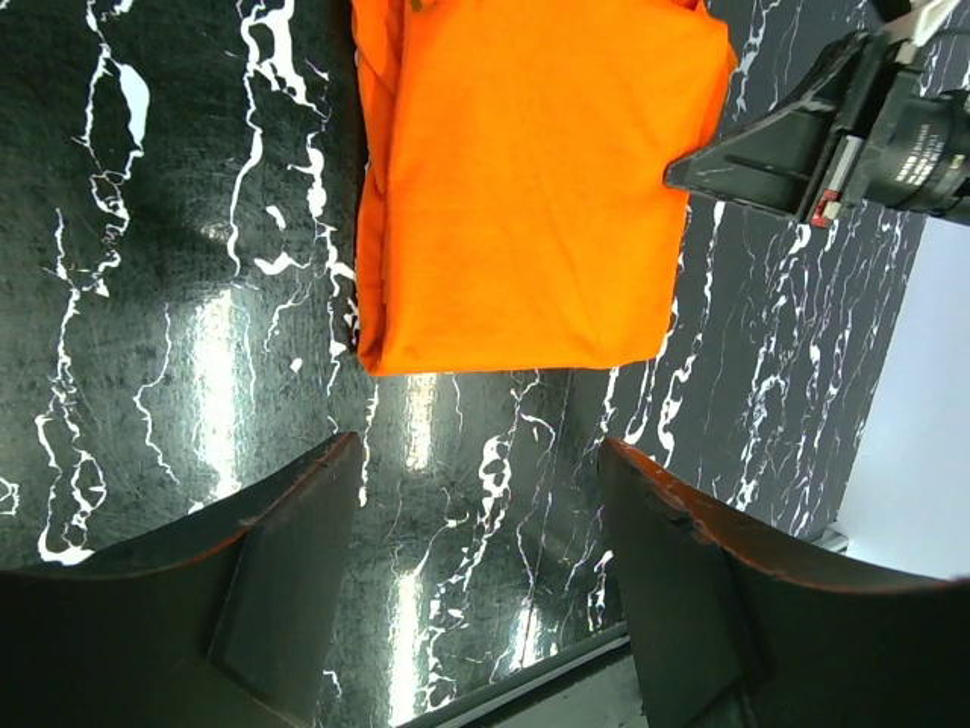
**Question:** How long is a straight line from the fingertips to the orange cloth @ [520, 231]?
**Answer:** 178 millimetres

